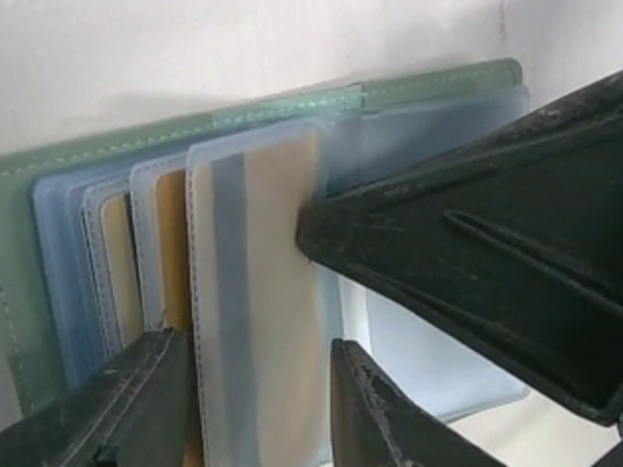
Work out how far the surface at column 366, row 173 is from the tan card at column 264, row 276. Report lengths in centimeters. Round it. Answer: Around 4 centimeters.
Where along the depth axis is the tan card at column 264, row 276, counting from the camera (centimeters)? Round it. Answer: Around 19 centimeters.
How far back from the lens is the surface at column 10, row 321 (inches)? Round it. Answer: Around 6 inches.
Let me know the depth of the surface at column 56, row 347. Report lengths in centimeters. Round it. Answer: Around 16 centimeters.
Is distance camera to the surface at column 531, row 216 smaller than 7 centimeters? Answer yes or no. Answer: No.
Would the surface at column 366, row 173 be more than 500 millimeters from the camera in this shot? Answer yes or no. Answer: No.
